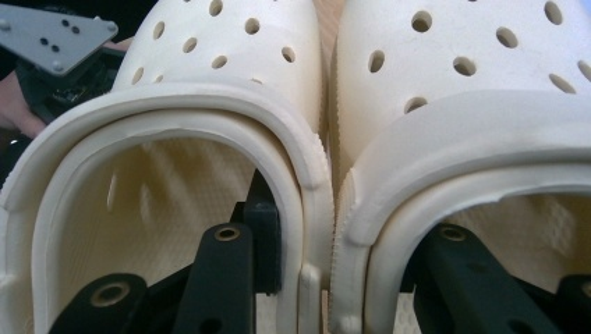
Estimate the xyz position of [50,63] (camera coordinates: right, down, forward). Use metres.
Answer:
(-0.173, -0.073, 0.213)

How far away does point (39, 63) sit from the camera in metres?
0.209

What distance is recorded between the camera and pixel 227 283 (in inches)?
2.15

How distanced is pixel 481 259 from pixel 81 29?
0.287 metres

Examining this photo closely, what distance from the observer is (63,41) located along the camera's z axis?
0.219m

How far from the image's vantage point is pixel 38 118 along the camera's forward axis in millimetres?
242

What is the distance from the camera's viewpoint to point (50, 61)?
0.213 metres

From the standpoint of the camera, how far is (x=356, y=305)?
70mm

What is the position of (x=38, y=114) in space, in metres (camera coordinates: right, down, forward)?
(-0.205, -0.041, 0.240)

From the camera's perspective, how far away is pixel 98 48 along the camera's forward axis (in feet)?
0.773

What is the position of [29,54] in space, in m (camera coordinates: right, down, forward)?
(-0.182, -0.077, 0.207)

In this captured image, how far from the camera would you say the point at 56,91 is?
0.789 ft

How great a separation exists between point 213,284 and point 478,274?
0.049 metres

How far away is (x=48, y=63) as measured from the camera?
212mm
